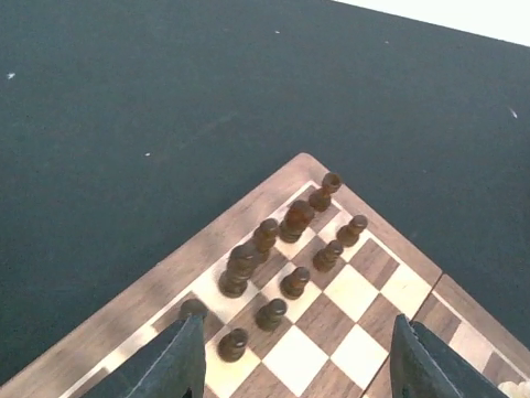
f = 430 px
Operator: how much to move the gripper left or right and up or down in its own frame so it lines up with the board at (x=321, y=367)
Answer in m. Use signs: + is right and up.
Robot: [0.012, -0.135]
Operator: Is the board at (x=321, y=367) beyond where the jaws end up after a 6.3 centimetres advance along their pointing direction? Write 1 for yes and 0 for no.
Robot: 1
